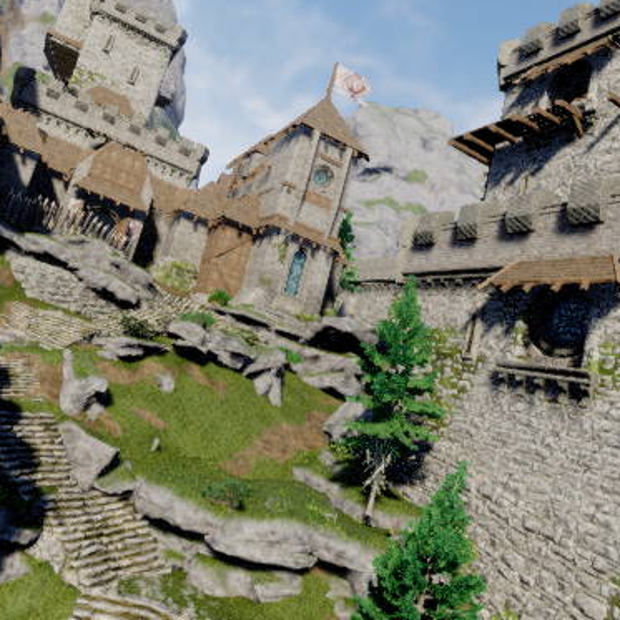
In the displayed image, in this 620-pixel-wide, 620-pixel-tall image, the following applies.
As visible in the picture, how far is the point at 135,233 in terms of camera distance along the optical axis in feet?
137

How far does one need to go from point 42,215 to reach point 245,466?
21166 mm

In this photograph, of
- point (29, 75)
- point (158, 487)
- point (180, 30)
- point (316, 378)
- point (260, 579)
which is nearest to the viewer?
point (260, 579)

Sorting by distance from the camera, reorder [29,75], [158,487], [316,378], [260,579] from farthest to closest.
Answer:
[29,75] > [316,378] > [158,487] > [260,579]

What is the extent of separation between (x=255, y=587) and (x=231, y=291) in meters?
26.8

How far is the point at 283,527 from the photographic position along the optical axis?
66.3ft

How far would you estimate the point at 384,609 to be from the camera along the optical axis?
1625cm

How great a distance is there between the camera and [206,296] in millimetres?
41738

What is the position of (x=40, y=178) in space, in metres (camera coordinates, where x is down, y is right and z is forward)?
(-10.78, -22.15, 40.51)

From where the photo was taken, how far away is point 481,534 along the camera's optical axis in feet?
74.5

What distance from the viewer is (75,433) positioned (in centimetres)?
2207

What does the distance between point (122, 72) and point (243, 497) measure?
2238 inches

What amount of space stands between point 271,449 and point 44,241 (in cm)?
1840

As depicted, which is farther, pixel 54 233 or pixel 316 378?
pixel 316 378

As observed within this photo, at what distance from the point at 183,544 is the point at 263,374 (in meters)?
13.1

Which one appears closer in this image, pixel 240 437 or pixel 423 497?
pixel 423 497

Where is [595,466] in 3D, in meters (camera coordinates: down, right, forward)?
(5.33, 9.83, 20.53)

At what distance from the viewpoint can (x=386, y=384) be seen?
24.1 metres

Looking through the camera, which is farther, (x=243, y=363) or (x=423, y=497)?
(x=243, y=363)

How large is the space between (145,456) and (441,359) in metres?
15.0

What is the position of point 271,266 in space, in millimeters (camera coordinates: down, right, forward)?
(-3544, -3231, 41535)

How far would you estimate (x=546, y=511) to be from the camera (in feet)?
70.8

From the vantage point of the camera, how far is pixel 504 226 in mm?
26265
